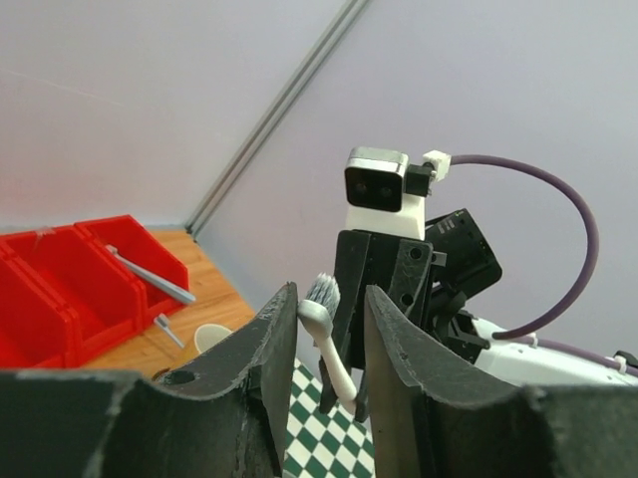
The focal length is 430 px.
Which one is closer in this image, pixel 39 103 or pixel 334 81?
pixel 39 103

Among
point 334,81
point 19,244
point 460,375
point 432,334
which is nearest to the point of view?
point 460,375

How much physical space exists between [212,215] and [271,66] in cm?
37.7

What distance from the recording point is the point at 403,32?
834 millimetres

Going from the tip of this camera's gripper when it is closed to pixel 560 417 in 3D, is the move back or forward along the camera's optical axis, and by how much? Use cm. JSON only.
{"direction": "back", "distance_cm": 11.7}

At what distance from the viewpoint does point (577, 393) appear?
33 millimetres

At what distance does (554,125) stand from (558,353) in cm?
46.8

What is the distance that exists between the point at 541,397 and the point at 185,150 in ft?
2.881

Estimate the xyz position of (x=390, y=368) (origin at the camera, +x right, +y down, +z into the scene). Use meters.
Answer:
(0.014, 0.025, 0.081)

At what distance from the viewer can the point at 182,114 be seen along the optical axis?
2.532 feet

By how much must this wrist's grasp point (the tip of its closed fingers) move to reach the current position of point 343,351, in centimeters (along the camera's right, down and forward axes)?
(1.1, 4.8, 10.9)

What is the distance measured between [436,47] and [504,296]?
0.485 metres

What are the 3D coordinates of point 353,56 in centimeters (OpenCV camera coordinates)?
(7.1, -37.4, 88.0)

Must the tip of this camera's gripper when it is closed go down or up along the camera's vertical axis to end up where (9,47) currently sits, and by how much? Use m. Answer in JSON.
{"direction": "up", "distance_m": 0.239}

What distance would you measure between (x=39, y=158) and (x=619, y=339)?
951mm

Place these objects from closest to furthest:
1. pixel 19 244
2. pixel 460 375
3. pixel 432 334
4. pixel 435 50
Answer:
pixel 460 375
pixel 432 334
pixel 19 244
pixel 435 50

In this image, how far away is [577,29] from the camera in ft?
2.311

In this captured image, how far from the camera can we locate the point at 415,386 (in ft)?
0.217

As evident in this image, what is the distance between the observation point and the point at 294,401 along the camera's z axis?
76.8cm

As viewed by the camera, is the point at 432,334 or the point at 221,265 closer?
the point at 432,334

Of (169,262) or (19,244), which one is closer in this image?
(19,244)

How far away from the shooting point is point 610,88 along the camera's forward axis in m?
0.687

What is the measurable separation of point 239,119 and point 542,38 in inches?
23.03

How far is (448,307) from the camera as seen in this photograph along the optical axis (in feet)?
1.260

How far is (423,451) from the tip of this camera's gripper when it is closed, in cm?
9.3

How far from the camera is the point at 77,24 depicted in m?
0.540

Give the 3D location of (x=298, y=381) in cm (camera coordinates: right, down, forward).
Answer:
(-3.9, 27.3, 81.9)
